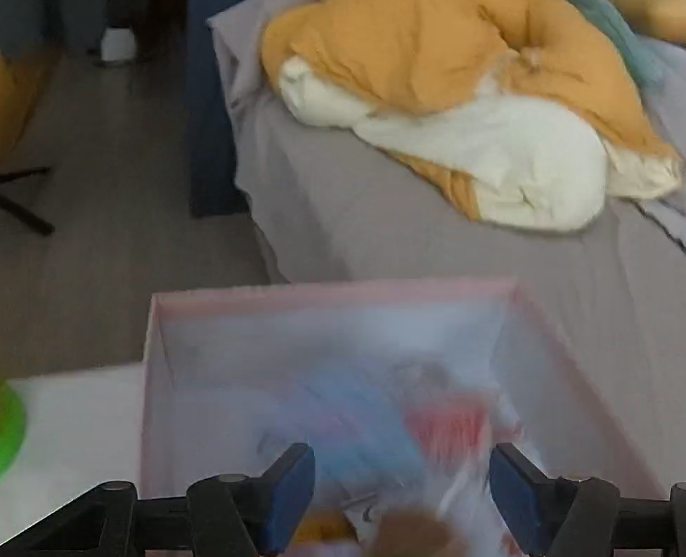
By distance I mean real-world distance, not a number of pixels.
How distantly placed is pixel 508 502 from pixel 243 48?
116.9 cm

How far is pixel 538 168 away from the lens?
608 millimetres

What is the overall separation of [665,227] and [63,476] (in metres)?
0.80

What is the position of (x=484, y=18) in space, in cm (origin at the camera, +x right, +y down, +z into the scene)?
(23.0, -45.5, 80.7)

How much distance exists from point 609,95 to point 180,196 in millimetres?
1314

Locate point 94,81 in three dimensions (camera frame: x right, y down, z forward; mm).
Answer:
(-1490, -1182, 2727)

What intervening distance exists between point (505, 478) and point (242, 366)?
17.0 centimetres

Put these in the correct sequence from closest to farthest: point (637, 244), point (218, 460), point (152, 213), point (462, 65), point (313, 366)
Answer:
point (218, 460), point (313, 366), point (637, 244), point (462, 65), point (152, 213)

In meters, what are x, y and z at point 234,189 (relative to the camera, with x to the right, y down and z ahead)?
(-0.313, -0.258, 1.479)

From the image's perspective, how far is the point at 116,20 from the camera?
1087 millimetres

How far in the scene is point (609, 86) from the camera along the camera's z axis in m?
0.68

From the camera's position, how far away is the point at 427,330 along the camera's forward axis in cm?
28.5

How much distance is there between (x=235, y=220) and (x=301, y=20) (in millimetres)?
749

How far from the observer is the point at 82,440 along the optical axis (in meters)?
0.24

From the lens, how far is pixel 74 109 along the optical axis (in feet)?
7.56

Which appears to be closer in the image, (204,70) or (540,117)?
(540,117)

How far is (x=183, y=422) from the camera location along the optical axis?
9.87 inches

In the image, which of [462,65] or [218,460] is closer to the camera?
[218,460]

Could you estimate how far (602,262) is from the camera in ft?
1.88

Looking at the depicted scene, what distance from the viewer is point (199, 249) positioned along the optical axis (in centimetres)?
139.2

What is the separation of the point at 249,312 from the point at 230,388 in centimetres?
4.3

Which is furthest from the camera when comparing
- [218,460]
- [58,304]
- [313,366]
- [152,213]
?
[152,213]

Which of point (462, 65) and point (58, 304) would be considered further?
point (58, 304)
